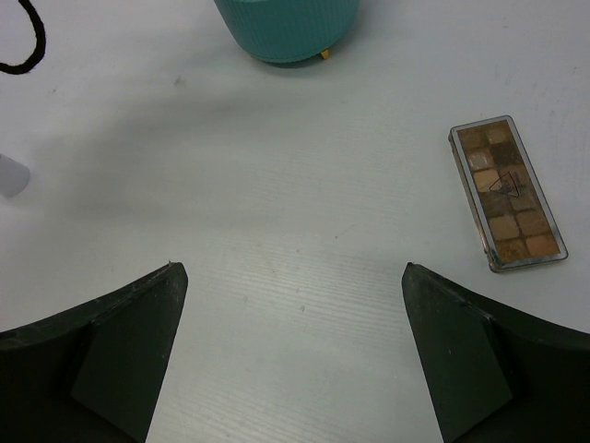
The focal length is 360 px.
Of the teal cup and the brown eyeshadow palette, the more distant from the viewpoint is the teal cup.
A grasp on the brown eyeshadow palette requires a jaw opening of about 0.054 meters.
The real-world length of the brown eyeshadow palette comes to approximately 0.128 meters.
